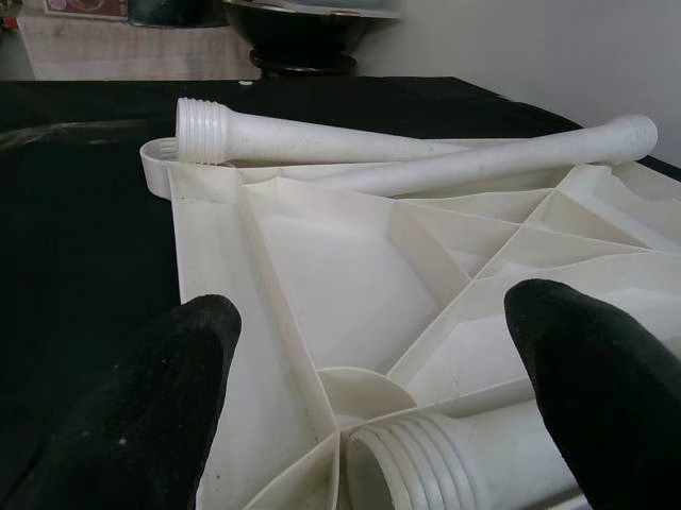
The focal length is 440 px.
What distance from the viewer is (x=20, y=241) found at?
0.293 meters

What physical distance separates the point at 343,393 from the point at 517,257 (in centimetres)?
20.5

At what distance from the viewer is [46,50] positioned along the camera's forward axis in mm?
980

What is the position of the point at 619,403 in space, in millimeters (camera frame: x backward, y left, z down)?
(-67, -42, 22)

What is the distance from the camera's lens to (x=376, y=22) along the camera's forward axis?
3.524 feet

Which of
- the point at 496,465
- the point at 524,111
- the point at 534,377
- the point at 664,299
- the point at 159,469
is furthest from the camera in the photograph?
the point at 524,111

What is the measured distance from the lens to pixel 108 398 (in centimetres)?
6.2

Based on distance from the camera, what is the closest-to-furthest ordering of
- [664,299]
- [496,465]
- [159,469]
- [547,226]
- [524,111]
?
[159,469] → [496,465] → [664,299] → [547,226] → [524,111]

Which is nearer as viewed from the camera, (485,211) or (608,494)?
(608,494)

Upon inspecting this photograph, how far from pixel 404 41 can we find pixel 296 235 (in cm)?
85.1

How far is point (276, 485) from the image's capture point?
152 mm

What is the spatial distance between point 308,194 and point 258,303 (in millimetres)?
134

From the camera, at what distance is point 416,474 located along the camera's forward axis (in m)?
0.153

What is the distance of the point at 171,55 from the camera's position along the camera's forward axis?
111.4 cm

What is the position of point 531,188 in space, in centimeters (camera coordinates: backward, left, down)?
(-46.8, -20.2, -7.5)

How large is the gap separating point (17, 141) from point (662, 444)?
0.518m

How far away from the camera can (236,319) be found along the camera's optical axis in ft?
0.333

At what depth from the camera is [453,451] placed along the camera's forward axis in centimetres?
16.4

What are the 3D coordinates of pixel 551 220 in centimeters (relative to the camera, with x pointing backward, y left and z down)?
(-40.9, -19.6, -3.6)

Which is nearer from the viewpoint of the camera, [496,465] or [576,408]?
[576,408]

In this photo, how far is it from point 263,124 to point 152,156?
0.103 meters

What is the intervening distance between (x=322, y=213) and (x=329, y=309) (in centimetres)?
10.9
